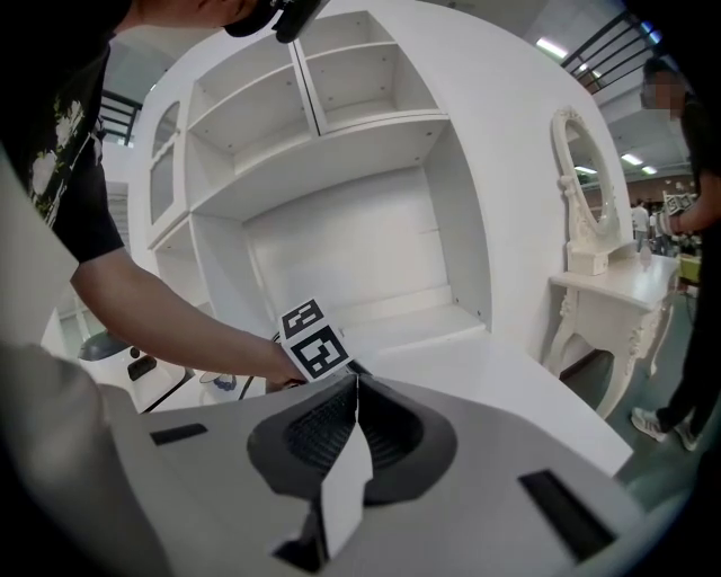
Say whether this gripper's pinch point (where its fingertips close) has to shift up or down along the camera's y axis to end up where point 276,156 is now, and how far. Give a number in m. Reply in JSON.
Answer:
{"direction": "up", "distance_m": 0.341}

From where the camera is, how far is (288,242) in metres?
0.576

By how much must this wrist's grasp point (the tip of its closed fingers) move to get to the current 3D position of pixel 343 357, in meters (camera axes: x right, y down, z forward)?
(-0.013, 0.025, 0.085)

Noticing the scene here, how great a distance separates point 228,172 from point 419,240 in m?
0.753

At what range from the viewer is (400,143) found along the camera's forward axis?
33.6 cm

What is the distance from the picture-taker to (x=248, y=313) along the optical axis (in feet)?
1.663

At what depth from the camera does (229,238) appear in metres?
0.472

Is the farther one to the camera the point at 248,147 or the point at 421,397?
the point at 248,147

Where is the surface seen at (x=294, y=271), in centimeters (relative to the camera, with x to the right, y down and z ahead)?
(-23.8, -7.3, 59.8)

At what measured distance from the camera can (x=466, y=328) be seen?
1.217ft

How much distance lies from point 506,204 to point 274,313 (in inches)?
36.81

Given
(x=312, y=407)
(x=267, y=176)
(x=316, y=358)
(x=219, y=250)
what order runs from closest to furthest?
1. (x=312, y=407)
2. (x=316, y=358)
3. (x=267, y=176)
4. (x=219, y=250)

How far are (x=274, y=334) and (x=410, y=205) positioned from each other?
68.3 cm

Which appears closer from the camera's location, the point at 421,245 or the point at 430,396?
the point at 430,396

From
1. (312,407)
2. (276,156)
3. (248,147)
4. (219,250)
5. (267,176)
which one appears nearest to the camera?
(312,407)

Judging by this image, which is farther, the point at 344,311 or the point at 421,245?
the point at 344,311

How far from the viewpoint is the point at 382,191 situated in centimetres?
51.0

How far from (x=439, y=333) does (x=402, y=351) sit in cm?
10.4

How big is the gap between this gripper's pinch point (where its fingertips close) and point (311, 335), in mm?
85

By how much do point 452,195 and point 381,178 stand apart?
0.245 m

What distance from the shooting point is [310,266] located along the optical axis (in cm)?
58.9

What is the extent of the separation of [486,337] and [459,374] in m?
0.140

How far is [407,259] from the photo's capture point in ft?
1.819

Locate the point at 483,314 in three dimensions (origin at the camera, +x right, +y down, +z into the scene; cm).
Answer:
(30.7, 5.9, 36.5)

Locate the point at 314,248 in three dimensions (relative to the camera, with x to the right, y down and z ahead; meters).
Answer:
(-0.156, -0.148, 0.573)

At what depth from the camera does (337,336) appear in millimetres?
188

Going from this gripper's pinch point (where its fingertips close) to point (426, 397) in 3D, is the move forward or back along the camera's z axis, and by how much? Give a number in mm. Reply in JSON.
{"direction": "back", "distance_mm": 32}
